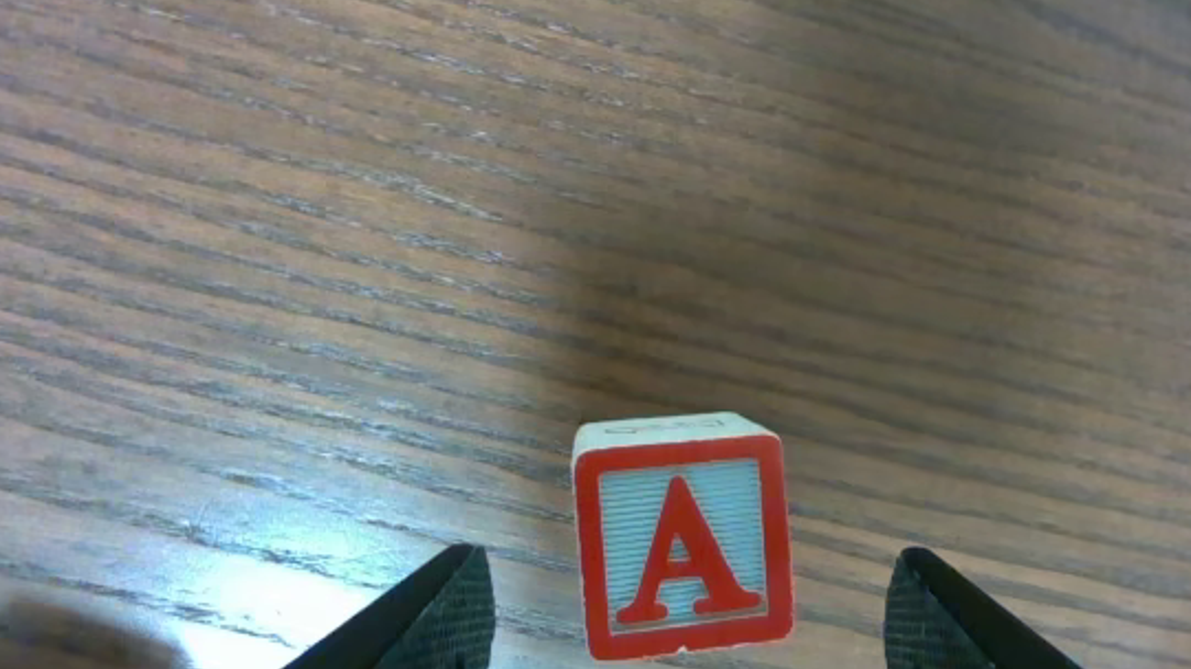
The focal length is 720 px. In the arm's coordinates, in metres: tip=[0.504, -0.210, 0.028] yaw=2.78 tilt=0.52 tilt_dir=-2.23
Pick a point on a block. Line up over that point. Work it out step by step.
Block: pixel (681, 474)
Spot straight below the gripper: (675, 582)
Error right in the image ~ 0.001 m
Error up in the image ~ 0.014 m
Image right, in the arm's axes = (cos(yaw), sin(yaw)) = (cos(2.78), sin(2.78)) = (-0.935, 0.354)
Image up, in the arm's axes = (-sin(yaw), cos(yaw)) = (-0.354, -0.935)
Move = error right * image right + error up * image up = 0.001 * (-0.935, 0.354) + 0.014 * (-0.354, -0.935) = (-0.006, -0.013) m
New position = tip + move = (0.504, -0.210) + (-0.006, -0.013) = (0.498, -0.223) m
Length of the move = sqrt((-0.006)**2 + (-0.013)**2) = 0.014 m
Lined up to begin with (within 0.02 m)? 0.014 < 0.02, so yes
